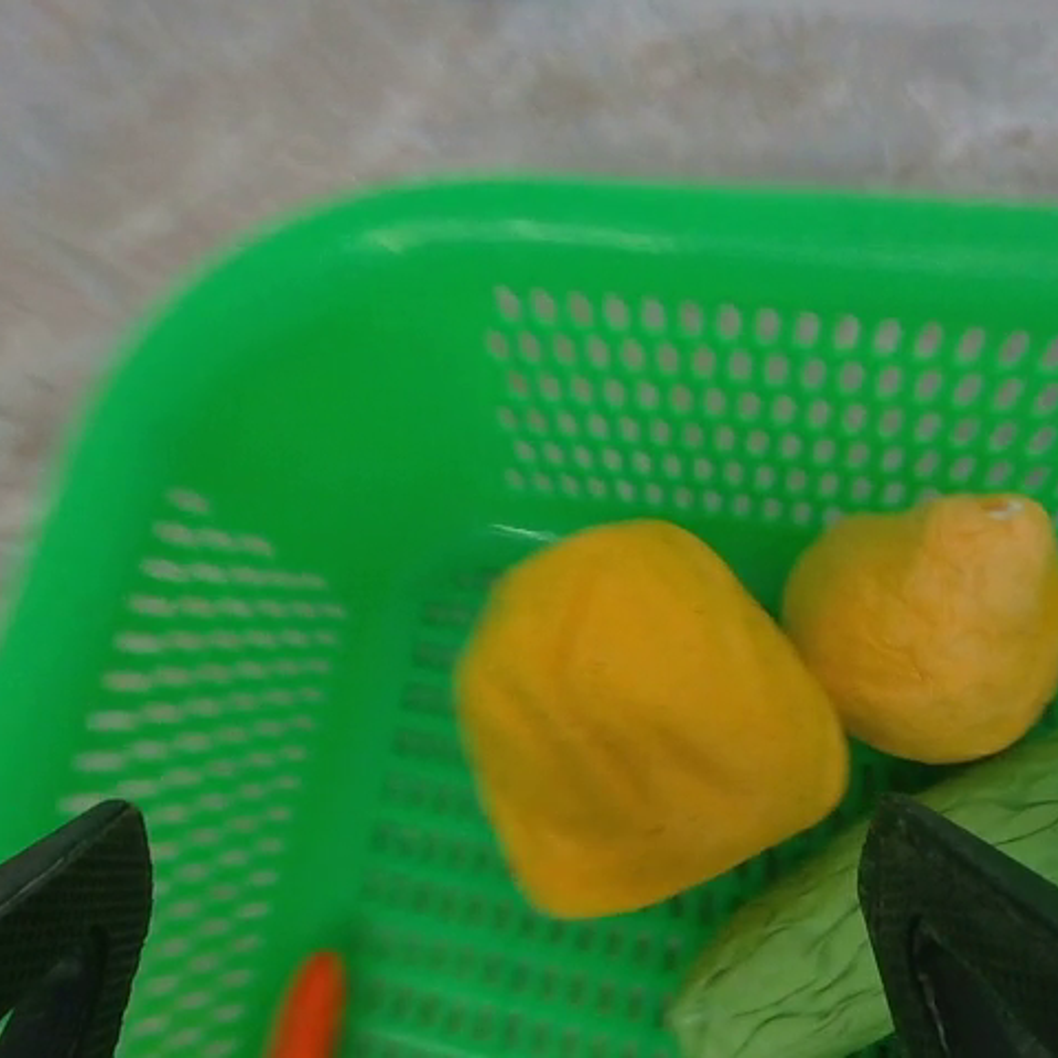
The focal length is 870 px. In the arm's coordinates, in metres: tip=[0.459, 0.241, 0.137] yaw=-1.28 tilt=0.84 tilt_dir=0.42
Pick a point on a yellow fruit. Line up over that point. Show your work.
Yellow fruit: pixel (651, 737)
Where the gripper would land: (552, 857)
Error right in the image ≈ 0.017 m
Error up in the image ≈ 0.020 m
Image right, in the arm's axes = (cos(yaw), sin(yaw)) = (cos(-1.28), sin(-1.28)) = (0.287, -0.958)
Image up, in the arm's axes = (-sin(yaw), cos(yaw)) = (0.958, 0.287)
Move = error right × image right + error up × image up = 0.017 × (0.287, -0.958) + 0.020 × (0.958, 0.287) = (0.024, -0.011) m
Target = tip + move = (0.459, 0.241) + (0.024, -0.011) = (0.483, 0.230) m
Length of the move = √(0.024² + (-0.011)²) = 0.026 m
Lined up before the move (within 0.02 m)? 0.026 ≥ 0.02, so no
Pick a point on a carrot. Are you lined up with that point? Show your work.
Carrot: pixel (309, 1019)
Where the gripper would land: (552, 857)
Error right in the image ≈ -0.058 m
Error up in the image ≈ -0.032 m
Image right, in the arm's axes = (cos(yaw), sin(yaw)) = (cos(-1.28), sin(-1.28)) = (0.287, -0.958)
Image up, in the arm's axes = (-sin(yaw), cos(yaw)) = (0.958, 0.287)
Move = error right × image right + error up × image up = -0.058 × (0.287, -0.958) + (-0.032) × (0.958, 0.287) = (-0.047, 0.046) m
Target = tip + move = (0.459, 0.241) + (-0.047, 0.046) = (0.412, 0.287) m
Length of the move = √((-0.047)² + 0.046²) = 0.066 m
Lined up (within 0.02 m)? 0.066 ≥ 0.02, so no
